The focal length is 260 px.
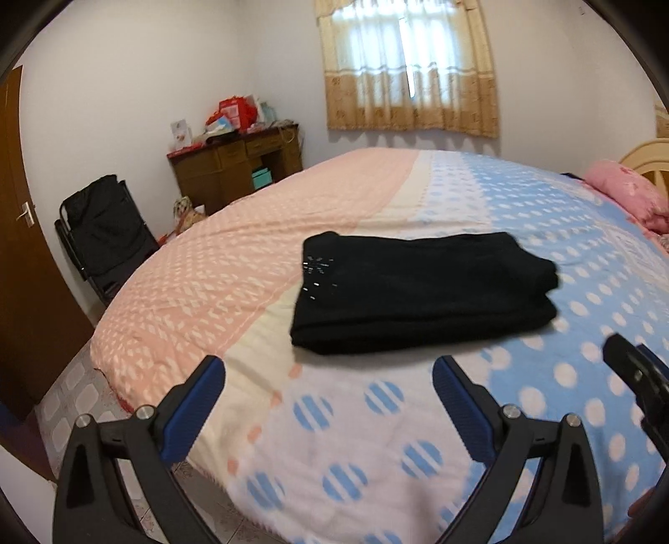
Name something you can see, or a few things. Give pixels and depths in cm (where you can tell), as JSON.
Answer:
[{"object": "black pants", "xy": [418, 289], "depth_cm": 22.9}, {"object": "tiled floor", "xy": [71, 414]}, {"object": "black folding chair", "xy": [104, 230]}, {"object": "brown door", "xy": [25, 268]}, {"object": "wooden desk", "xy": [234, 167], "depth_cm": 163.5}, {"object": "curtained window", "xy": [409, 70]}]

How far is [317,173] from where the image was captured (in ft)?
2.624

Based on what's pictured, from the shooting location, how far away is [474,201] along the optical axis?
488mm

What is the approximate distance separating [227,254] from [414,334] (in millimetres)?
282

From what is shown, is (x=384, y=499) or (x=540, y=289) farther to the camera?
(x=540, y=289)

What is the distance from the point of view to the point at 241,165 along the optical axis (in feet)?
5.505

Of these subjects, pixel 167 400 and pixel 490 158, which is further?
pixel 490 158

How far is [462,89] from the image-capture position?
1383 mm

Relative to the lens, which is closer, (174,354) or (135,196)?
(174,354)

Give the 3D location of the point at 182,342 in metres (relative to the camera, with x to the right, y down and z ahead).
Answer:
(-0.141, 0.056, 0.217)

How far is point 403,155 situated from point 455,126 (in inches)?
45.34

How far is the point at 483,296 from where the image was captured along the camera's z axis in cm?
21.1

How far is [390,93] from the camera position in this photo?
5.472 feet

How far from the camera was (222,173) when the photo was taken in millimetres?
1560

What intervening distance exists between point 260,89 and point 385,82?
1332mm

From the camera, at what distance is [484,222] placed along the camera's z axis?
39.5 centimetres

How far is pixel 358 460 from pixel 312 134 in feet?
8.619

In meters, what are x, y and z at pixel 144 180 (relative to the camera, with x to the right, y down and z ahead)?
(-1.385, -0.797, 1.471)
